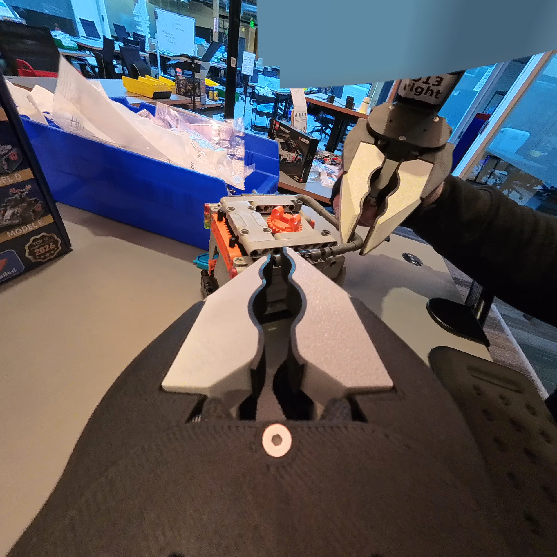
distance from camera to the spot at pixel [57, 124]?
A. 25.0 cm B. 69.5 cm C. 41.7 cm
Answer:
A. 25.0 cm
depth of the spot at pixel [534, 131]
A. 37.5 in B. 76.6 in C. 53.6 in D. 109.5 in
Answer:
D. 109.5 in
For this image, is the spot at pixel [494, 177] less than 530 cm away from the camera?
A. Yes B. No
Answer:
A. Yes
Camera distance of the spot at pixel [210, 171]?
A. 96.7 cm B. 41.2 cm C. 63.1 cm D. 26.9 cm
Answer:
D. 26.9 cm
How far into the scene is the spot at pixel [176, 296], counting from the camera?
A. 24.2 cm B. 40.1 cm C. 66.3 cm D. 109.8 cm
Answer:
A. 24.2 cm
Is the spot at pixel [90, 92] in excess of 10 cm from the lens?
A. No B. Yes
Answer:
B. Yes
